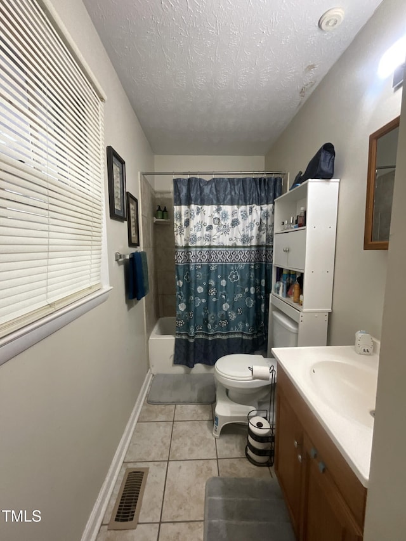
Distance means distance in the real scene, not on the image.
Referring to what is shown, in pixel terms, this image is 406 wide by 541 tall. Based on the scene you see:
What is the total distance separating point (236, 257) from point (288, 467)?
4.92 feet

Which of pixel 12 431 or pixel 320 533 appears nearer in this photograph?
pixel 12 431

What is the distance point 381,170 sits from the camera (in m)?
0.93

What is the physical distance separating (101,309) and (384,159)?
1.53 meters

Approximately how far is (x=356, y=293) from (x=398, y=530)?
0.96m

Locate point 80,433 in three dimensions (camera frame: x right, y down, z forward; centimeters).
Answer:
(-53, 70, 89)

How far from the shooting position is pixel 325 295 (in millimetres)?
1308

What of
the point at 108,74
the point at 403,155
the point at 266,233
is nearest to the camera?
the point at 403,155

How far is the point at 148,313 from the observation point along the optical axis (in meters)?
2.09

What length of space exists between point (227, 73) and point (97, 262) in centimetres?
139

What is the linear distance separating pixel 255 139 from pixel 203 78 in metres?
0.94

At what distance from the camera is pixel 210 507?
1062mm

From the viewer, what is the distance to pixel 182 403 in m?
1.77

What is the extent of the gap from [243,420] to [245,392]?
0.19 metres

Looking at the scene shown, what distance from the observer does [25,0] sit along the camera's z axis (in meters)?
0.60

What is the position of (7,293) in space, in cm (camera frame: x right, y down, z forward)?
(-52, 6, 56)

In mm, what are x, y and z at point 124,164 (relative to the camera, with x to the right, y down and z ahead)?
(-542, -727, 1424)

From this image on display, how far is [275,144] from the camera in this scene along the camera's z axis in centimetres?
218

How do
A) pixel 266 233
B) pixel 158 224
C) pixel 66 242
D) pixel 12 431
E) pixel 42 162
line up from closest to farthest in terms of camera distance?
1. pixel 12 431
2. pixel 42 162
3. pixel 66 242
4. pixel 266 233
5. pixel 158 224

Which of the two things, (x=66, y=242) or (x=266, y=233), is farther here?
(x=266, y=233)

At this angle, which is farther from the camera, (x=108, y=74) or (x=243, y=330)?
(x=243, y=330)

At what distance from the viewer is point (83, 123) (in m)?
0.91

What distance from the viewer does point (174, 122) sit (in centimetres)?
181
